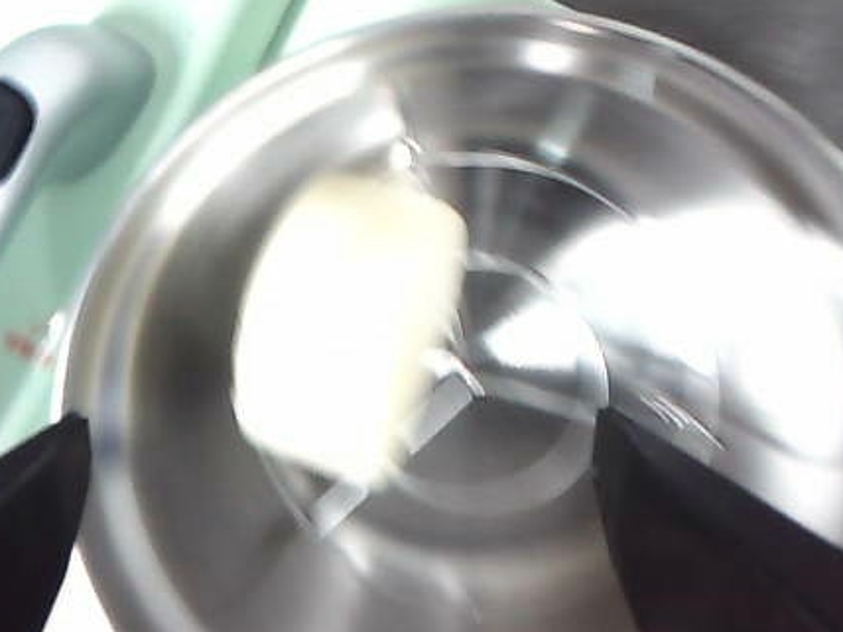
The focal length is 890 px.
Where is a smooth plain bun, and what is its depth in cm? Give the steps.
Position in the image: (345, 319)
Edge pixels: (287, 460), (402, 173)
Apparent span = √((402 − 287)² + (460 − 173)²) = 309 px
True span ≈ 6.6 cm
Distance = focal length × true span ÷ apparent span = 890 × 6.6 ÷ 309 = 19.0 cm
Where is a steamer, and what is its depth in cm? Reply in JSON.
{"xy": [483, 371], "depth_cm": 20.3}
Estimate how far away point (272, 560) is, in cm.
19.1
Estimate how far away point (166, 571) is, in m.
0.174
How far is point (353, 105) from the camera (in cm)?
16.3
